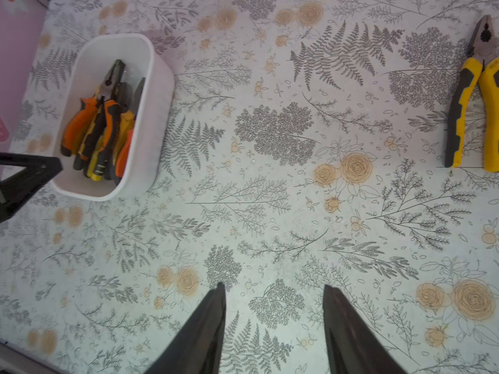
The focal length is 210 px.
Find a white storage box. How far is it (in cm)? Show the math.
Position in the image: (129, 47)
Edge pixels: (64, 106), (165, 127)
Size in the image = sqrt((165 - 64)^2 + (127 - 106)^2) = 103 px
True size ≈ 16.5 cm
Distance = focal length * true size / size in the image = 210 * 16.5 / 103 = 33.6 cm
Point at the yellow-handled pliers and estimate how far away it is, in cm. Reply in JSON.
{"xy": [481, 68], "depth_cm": 24.2}
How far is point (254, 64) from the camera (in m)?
0.339
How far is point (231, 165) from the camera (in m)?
0.324
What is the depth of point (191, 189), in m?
0.336
